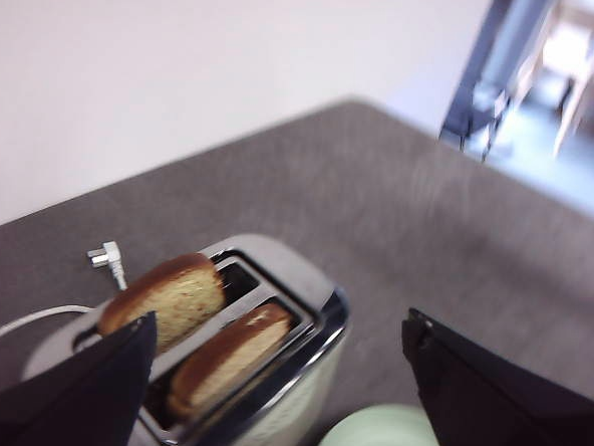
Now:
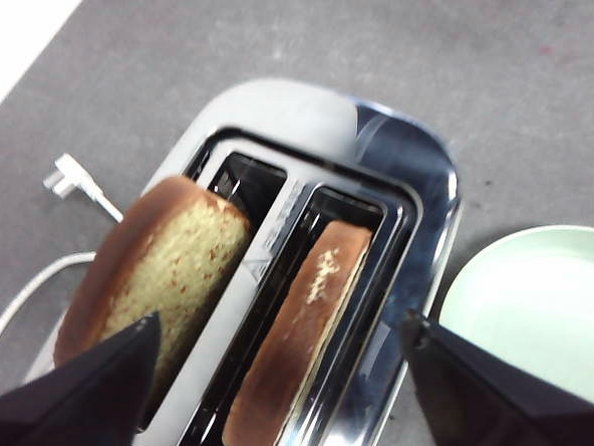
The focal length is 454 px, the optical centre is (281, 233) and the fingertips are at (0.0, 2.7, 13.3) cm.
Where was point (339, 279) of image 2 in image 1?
[266, 322]
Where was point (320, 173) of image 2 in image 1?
[277, 290]
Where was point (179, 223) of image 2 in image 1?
[197, 274]
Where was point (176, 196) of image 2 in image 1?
[202, 262]
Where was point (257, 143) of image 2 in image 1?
[249, 264]
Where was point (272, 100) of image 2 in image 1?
[267, 248]
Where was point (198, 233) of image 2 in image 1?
[201, 287]
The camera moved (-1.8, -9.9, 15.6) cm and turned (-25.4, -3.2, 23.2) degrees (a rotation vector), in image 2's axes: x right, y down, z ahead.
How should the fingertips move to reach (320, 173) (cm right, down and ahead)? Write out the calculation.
Same point in image 1: (277, 290)
Lens distortion: small
With the camera's turn undone = (277, 290) rotated by (25.4, 3.2, -23.2) degrees = (284, 80)
Parallax in y = 80 - 173 = -93 px
Pixels from centre = 80 - 233 = -153 px
Depth = (focal length * move down - pixels from centre * move ahead) / parallax = (454 * (-9.9) - (-153) * 15.6) / (-93) = (-4494.6 - (-2386.8)) / (-93) = -2107.8 / (-93) = 22.7 cm
Right of the camera = (x - centre x) * depth / focal length = (320 - 281) * 22.7 / 454 = 1.9 cm
Down from the camera = (y - centre y) * depth / focal length = (173 - 233) * 22.7 / 454 = -3.0 cm
From the fingertips = (right, down, depth) - fingertips = (1.9, -3.0, 22.7) - (0.0, 2.7, 13.3) = (1.9, -5.7, 9.4) cm
Is that point where the fingertips would close? no
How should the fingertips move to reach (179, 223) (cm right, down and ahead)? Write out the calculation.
Same point in image 1: (197, 274)
Lens distortion: small
With the camera's turn undone = (197, 274) rotated by (25.4, 3.2, -23.2) degrees = (202, 99)
Parallax in y = 99 - 223 = -124 px
Pixels from centre = 99 - 233 = -134 px
Depth = (focal length * move down - pixels from centre * move ahead) / parallax = (454 * (-9.9) - (-134) * 15.6) / (-124) = (-4494.6 - (-2090.4)) / (-124) = -2404.2 / (-124) = 19.4 cm
Right of the camera = (x - centre x) * depth / focal length = (179 - 281) * 19.4 / 454 = -4.4 cm
Down from the camera = (y - centre y) * depth / focal length = (223 - 233) * 19.4 / 454 = -0.4 cm
From the fingertips = (right, down, depth) - fingertips = (-4.4, -0.4, 19.4) - (0.0, 2.7, 13.3) = (-4.4, -3.1, 6.1) cm
Is that point where the fingertips would close? no
